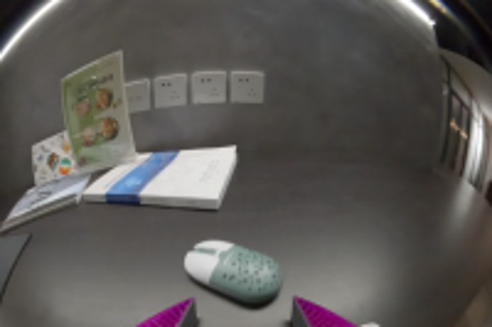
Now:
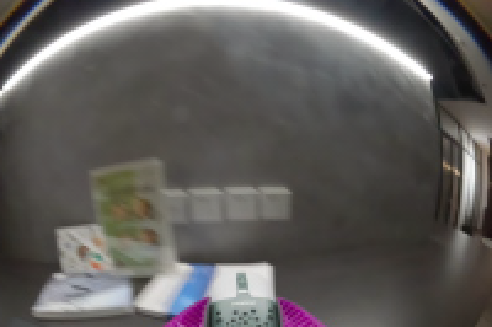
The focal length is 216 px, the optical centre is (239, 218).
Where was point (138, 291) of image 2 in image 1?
[93, 181]
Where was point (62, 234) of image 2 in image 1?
[36, 149]
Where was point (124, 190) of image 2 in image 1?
[87, 85]
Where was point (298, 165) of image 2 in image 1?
[275, 51]
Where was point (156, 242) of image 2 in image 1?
[116, 131]
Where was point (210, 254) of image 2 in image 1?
[175, 143]
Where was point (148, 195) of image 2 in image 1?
[108, 84]
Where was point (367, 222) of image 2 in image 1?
[359, 126]
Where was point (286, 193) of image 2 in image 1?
[259, 74]
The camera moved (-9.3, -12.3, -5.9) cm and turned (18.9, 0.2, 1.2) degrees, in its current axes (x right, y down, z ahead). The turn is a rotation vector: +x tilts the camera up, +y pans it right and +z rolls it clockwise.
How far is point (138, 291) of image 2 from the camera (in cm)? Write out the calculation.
In image 1: (93, 181)
Lens distortion: too large to triangulate
Depth by eye ≈ 50.0 cm
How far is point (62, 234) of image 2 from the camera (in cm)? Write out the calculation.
In image 1: (36, 149)
Lens distortion: too large to triangulate
Depth by eye ≈ 52.3 cm
